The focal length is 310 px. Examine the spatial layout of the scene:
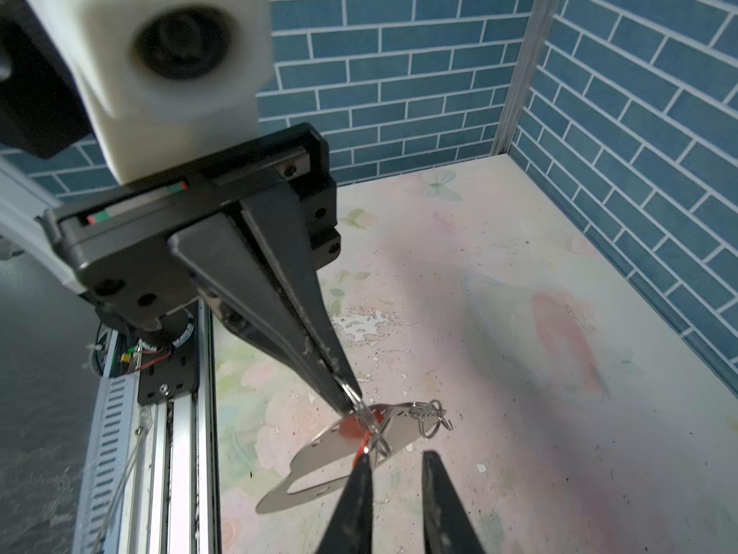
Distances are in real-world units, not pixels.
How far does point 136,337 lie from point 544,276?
66.6 cm

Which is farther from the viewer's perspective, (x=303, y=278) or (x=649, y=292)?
(x=649, y=292)

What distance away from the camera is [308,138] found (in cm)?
13.0

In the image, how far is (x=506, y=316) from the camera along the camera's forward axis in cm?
49.9

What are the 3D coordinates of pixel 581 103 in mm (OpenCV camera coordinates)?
(414, -315, 586)

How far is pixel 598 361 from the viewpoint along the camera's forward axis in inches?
17.62

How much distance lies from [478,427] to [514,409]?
59mm

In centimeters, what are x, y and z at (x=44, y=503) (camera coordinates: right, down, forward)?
(-36.1, 23.7, 36.9)

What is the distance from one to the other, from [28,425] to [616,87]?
985mm

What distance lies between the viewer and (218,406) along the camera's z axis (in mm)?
428

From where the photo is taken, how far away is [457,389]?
42.9 cm

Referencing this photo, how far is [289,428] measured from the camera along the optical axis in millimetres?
408

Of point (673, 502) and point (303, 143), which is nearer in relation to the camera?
point (303, 143)

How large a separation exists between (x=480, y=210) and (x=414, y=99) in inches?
10.40

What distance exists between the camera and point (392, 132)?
2.349 ft

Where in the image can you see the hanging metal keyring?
[326,460]

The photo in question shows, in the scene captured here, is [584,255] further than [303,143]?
Yes

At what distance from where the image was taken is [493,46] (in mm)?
646
